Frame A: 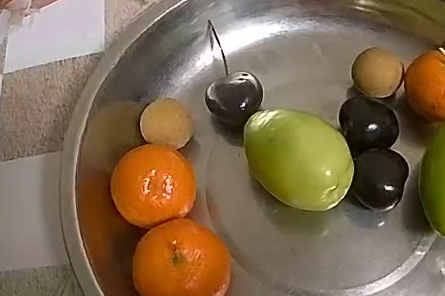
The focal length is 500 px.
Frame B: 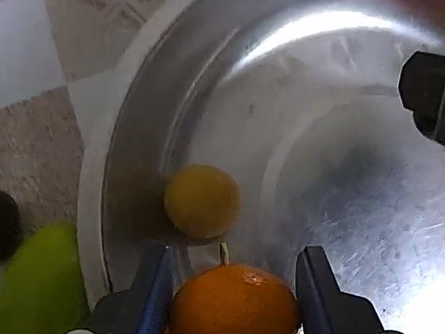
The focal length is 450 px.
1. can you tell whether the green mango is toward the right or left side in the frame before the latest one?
Right.
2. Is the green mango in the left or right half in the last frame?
Left.
